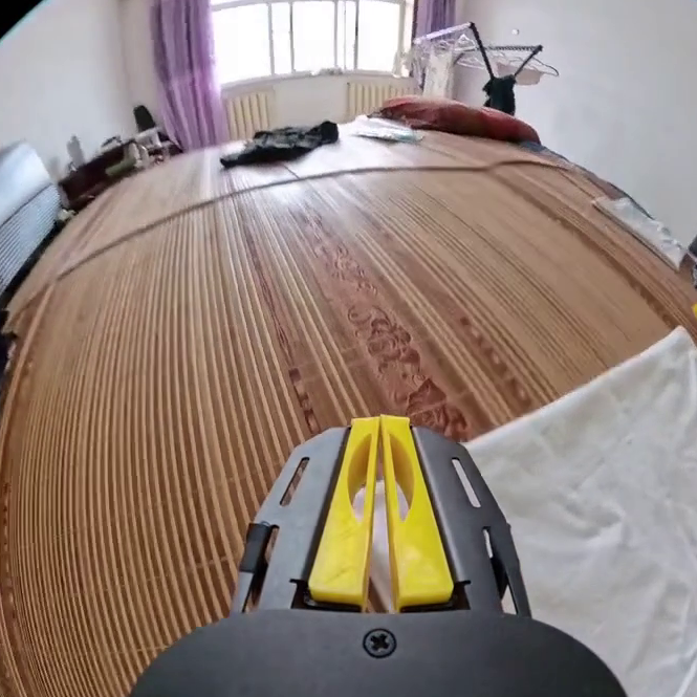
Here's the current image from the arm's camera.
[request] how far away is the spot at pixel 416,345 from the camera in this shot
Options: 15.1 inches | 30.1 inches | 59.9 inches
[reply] 15.1 inches
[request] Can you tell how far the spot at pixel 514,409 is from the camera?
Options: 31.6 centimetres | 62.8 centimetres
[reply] 31.6 centimetres
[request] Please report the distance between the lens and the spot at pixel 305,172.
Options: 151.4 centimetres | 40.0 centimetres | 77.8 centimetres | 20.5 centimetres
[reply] 77.8 centimetres
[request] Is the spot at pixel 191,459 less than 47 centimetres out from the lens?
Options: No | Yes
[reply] Yes
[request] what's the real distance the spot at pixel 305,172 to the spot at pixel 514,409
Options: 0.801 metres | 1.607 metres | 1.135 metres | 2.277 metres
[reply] 0.801 metres
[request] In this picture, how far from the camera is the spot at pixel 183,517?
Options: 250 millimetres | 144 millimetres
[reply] 250 millimetres
